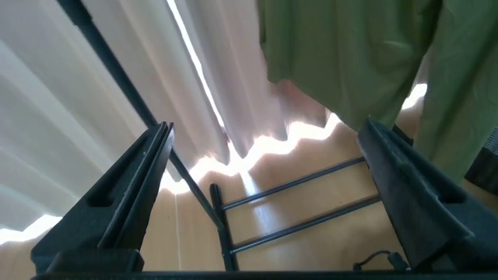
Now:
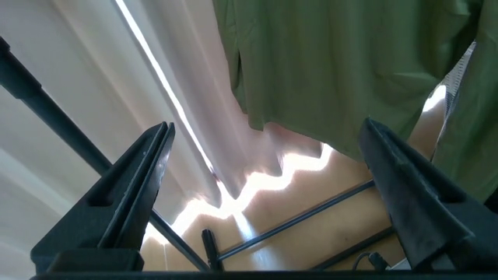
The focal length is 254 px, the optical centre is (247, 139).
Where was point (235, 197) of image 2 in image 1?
[242, 157]
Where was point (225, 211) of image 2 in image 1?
[232, 169]
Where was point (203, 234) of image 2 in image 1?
[211, 187]
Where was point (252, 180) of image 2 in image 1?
[259, 143]
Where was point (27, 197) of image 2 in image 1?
[65, 135]
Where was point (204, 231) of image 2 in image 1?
[212, 185]
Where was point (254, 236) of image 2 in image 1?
[257, 192]
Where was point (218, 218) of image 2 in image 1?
[225, 175]
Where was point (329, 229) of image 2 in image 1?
[326, 192]
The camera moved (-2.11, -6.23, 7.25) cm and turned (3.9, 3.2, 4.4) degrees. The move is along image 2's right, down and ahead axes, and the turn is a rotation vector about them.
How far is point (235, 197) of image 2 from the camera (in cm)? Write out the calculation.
Same point in image 1: (242, 157)
Lens distortion: small
Corrected for the turn = (242, 157) rotated by (-3.9, -3.2, -4.4) degrees = (230, 175)
Parallax in y = 175 − 197 = -22 px
Pixels from centre = 175 − 139 = 36 px
Depth = (focal length × move down − pixels from centre × move ahead) / parallax = (254 × (-6.23) − 36 × 7.25) / (-22) = (-1582.42 − 261) / (-22) = -1843.42 / (-22) = 83.8 cm
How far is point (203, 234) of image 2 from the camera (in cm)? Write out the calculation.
Same point in image 1: (211, 187)
Lens distortion: small
Corrected for the turn = (211, 187) rotated by (-3.9, -3.2, -4.4) degrees = (200, 209)
Parallax in y = 209 − 234 = -25 px
Pixels from centre = 209 − 139 = 70 px
Depth = (focal length × move down − pixels from centre × move ahead) / parallax = (254 × (-6.23) − 70 × 7.25) / (-25) = (-1582.42 − 507.5) / (-25) = -2089.92 / (-25) = 83.6 cm
